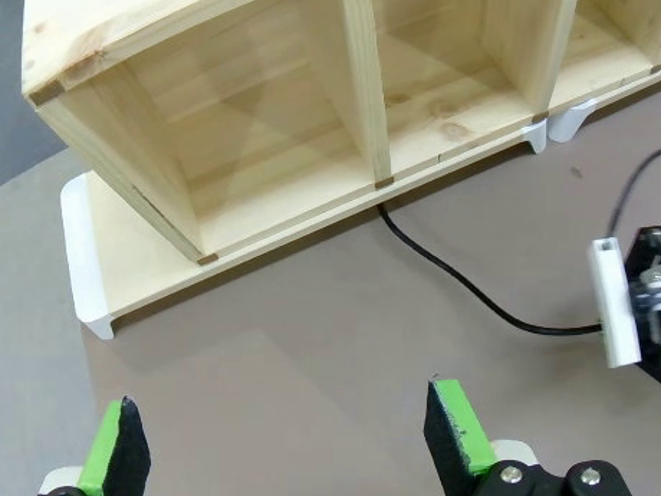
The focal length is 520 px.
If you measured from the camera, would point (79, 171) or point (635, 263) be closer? Point (635, 263).
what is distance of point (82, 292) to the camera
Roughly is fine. About 0.53 meters.
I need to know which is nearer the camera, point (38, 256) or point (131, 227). Point (131, 227).
